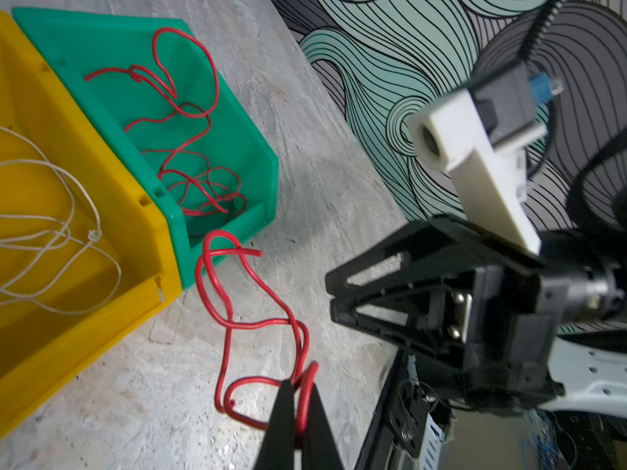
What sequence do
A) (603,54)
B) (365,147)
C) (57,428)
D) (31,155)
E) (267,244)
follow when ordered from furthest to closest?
(365,147), (603,54), (267,244), (31,155), (57,428)

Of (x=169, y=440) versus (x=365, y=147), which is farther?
(x=365, y=147)

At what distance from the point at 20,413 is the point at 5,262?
9.1 cm

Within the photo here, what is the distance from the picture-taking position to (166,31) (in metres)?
0.194

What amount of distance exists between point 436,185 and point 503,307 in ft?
1.624

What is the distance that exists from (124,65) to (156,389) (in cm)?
24.1

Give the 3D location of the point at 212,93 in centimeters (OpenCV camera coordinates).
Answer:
(-9.4, -12.2, 24.0)

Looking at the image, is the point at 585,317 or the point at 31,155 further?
the point at 31,155

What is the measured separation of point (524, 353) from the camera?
133 millimetres

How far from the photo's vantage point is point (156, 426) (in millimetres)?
179

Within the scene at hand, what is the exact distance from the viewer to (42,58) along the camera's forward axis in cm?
14.5

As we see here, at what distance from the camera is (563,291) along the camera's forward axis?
0.407ft

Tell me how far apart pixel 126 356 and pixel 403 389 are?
32.8 cm

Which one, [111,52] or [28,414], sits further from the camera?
[111,52]

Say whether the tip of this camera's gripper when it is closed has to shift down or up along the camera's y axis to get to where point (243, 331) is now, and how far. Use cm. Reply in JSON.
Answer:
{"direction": "down", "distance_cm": 3.4}

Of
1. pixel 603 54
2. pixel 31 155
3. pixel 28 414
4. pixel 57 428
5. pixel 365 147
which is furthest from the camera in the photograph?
pixel 365 147

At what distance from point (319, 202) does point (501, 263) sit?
27.7 centimetres

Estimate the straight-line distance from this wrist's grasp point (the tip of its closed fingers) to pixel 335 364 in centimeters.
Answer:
23.6

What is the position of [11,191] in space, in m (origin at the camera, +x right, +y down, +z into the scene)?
(-0.209, -0.029, 0.168)

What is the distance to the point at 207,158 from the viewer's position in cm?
27.8

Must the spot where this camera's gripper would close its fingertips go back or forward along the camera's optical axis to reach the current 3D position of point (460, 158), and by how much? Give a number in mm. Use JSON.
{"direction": "forward", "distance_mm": 45}

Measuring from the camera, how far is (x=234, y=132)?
9.79 inches

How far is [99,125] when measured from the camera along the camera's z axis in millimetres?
152

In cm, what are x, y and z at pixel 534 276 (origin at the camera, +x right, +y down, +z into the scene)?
(9.9, 1.7, 12.6)

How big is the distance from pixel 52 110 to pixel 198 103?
0.122 m

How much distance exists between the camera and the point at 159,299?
7.07 inches

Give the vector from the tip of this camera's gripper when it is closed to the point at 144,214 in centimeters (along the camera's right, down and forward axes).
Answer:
(-9.5, -6.5, 6.0)
